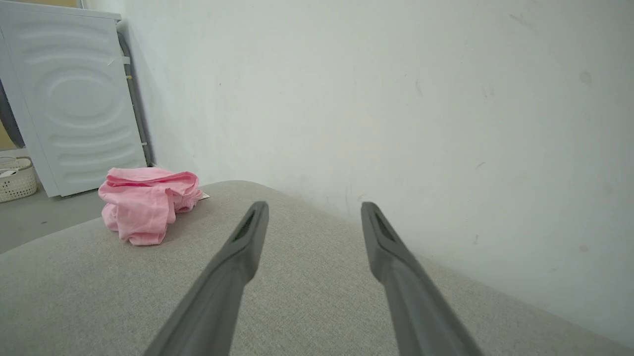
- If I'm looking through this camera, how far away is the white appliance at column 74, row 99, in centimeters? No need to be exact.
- 116 centimeters.
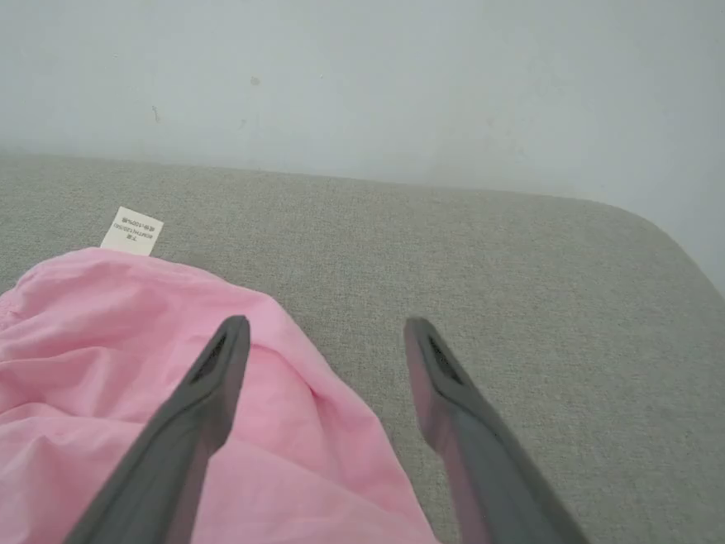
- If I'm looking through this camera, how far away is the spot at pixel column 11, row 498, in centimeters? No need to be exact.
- 13 centimeters.
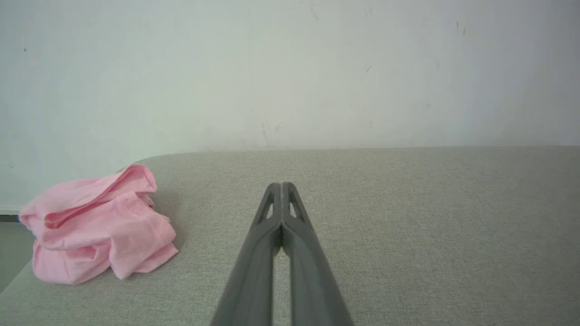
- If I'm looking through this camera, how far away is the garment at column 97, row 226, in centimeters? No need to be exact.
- 21 centimeters.
